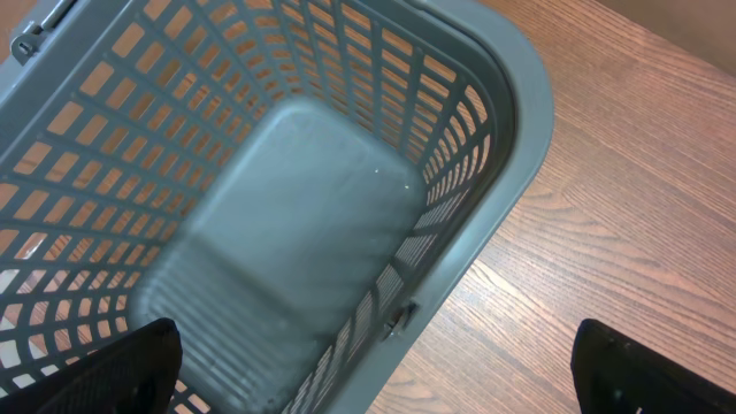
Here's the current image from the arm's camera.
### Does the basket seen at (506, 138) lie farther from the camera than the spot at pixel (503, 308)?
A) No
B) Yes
A) No

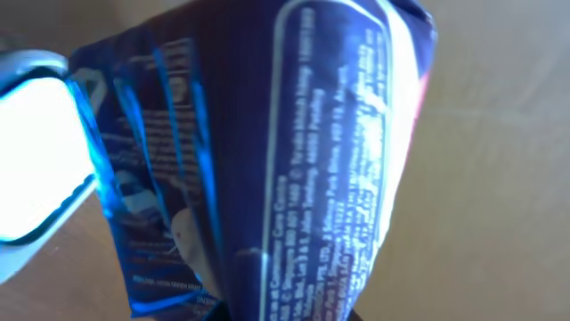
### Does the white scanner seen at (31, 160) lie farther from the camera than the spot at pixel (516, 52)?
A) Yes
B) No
B) No

